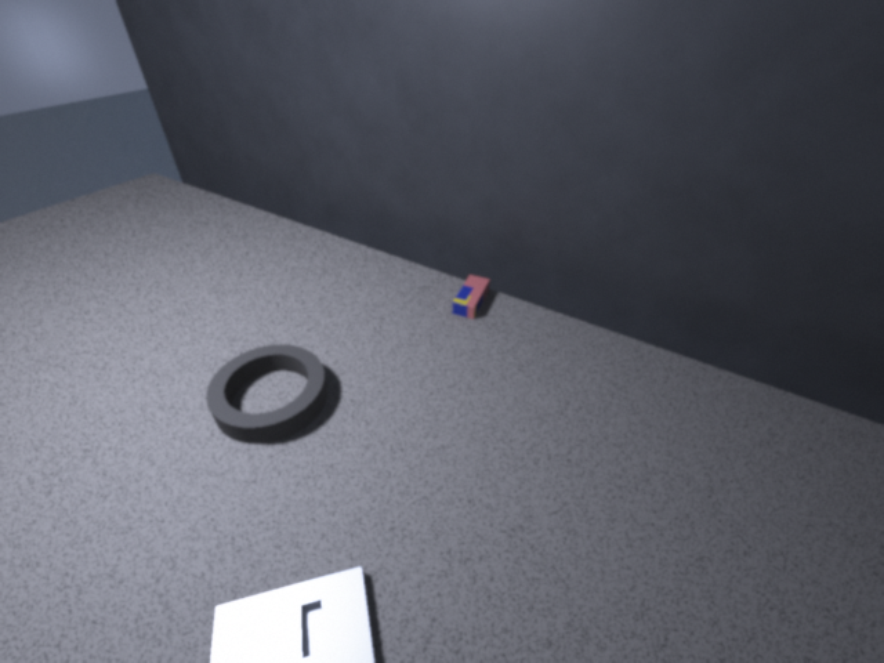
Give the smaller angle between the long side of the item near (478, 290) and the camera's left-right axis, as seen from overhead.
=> 69 deg
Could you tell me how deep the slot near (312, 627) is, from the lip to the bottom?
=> 0.008 meters
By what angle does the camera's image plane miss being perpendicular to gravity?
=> 50 deg
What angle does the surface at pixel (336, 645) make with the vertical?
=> 90 deg
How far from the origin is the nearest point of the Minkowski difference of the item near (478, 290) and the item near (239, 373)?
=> 0.174 meters
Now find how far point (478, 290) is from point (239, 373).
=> 0.286 meters
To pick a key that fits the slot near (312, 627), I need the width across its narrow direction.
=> 0.014 meters
